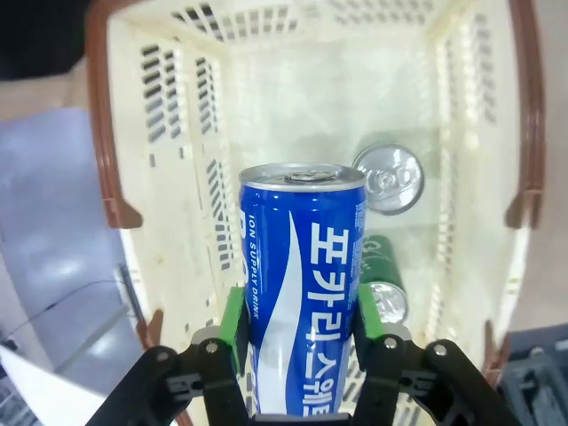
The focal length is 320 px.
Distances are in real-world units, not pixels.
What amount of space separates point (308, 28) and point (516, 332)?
46.1cm

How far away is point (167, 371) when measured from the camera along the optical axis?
0.293 feet

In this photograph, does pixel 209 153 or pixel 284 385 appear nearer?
pixel 284 385

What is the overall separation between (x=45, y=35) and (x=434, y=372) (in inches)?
24.36

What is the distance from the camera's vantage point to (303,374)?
12.2 centimetres

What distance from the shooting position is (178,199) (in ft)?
0.843

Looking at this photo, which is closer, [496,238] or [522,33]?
[522,33]

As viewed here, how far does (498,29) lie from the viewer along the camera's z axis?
0.413ft

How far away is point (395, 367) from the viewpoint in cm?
8.8

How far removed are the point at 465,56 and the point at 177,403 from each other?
0.899ft

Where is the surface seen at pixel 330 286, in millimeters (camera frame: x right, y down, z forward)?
(17, 24, 112)

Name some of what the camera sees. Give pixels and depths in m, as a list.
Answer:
- upright green can (388, 177): 0.211 m
- blue can (302, 311): 0.115 m

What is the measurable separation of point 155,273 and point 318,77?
0.821 ft

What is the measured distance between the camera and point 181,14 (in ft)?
0.608

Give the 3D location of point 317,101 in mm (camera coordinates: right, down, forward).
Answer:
(37, -125, 327)

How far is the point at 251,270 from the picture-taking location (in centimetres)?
11.9

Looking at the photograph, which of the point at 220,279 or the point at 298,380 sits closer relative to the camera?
the point at 298,380

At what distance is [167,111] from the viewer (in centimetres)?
23.7
